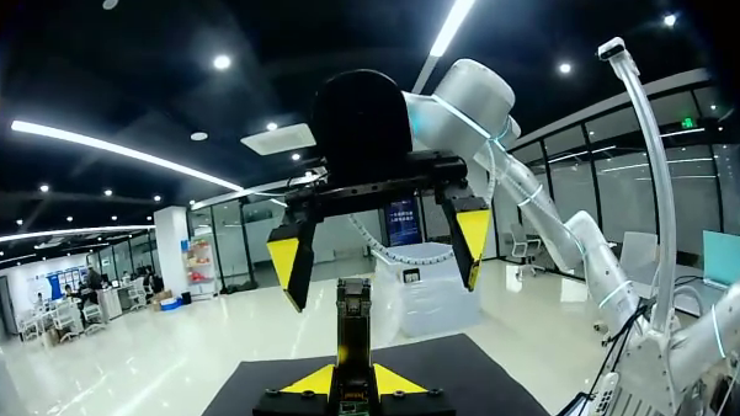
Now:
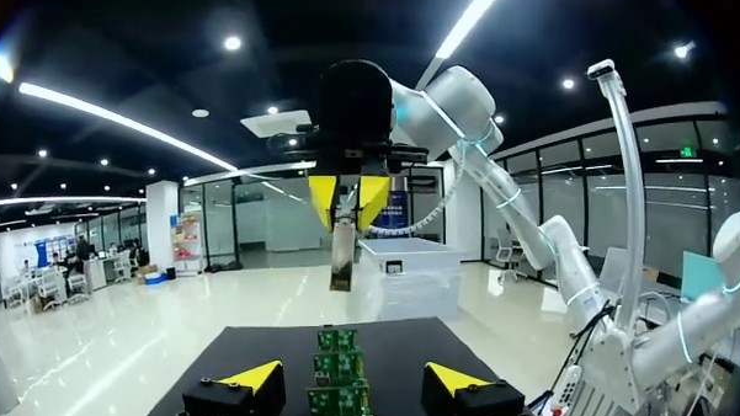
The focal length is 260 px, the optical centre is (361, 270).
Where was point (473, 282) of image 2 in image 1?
[491, 281]
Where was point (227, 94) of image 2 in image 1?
[223, 114]
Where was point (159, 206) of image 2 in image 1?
[169, 231]
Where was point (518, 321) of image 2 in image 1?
[542, 318]
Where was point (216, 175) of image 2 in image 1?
[222, 196]
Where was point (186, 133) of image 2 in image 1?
[187, 157]
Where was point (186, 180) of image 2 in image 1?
[193, 204]
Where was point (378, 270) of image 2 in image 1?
[395, 280]
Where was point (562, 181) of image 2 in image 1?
[568, 168]
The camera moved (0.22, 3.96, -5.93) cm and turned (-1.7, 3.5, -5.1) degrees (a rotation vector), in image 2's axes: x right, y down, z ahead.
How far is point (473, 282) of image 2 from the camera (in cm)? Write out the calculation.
In image 1: (491, 281)
Lens distortion: too large to triangulate
Depth: about 419.0 cm
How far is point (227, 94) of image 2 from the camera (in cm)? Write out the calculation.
In image 1: (223, 114)
Lens distortion: too large to triangulate
Depth: about 231.4 cm
